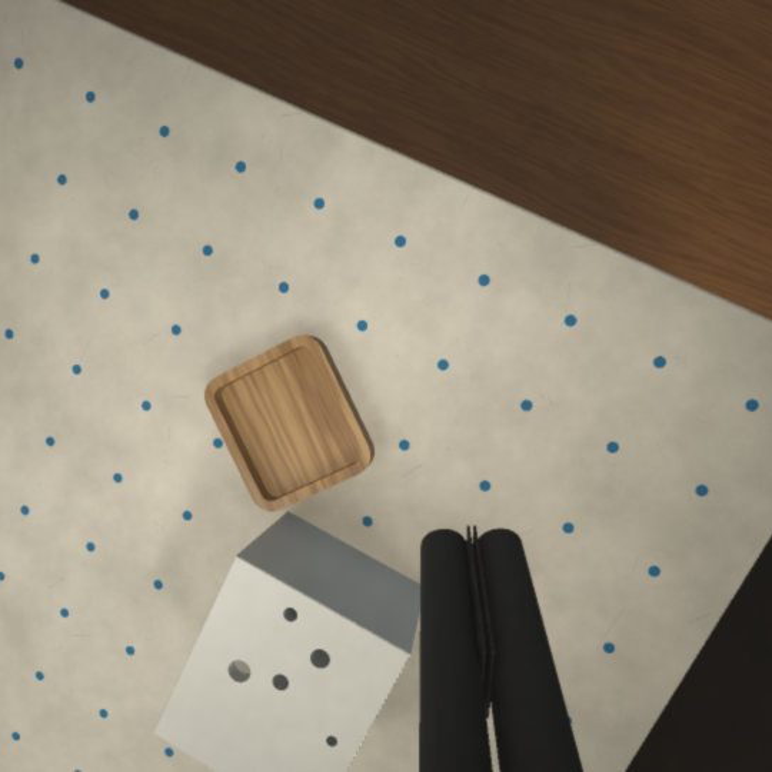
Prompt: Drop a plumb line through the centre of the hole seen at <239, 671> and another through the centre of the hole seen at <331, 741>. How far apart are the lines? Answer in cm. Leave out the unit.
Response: 6

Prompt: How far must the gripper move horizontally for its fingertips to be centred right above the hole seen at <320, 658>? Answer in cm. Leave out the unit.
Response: 13

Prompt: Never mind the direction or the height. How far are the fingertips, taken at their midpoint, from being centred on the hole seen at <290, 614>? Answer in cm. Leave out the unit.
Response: 13

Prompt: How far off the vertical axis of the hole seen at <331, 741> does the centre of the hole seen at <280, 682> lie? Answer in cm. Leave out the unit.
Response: 4

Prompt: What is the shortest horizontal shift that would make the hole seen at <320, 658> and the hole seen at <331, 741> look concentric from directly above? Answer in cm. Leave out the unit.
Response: 4

